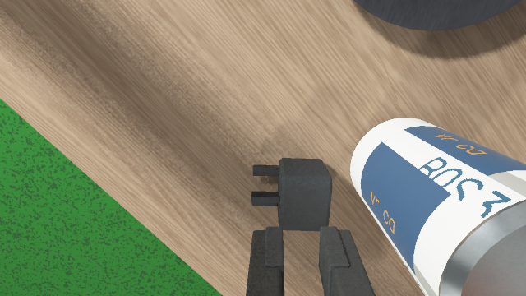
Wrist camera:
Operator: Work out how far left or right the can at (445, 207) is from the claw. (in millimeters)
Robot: The side-to-side move that centers the gripper on the can at (445, 207) is 49 millimeters right.
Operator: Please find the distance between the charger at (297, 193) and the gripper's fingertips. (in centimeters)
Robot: Distance from the claw tips to the charger at (297, 193) is estimated at 4.8 centimeters.
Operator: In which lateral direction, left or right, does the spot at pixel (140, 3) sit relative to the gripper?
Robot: In this image, the spot at pixel (140, 3) sits on the gripper's left.
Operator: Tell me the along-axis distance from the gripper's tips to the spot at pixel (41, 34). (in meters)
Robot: The approach-axis offset between the TCP and the spot at pixel (41, 34) is 0.088 meters.
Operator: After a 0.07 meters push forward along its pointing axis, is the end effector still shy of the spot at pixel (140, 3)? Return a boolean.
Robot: True
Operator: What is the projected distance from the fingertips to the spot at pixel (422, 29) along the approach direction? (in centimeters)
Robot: The approach depth from the fingertips to the spot at pixel (422, 29) is about 7.9 centimeters.
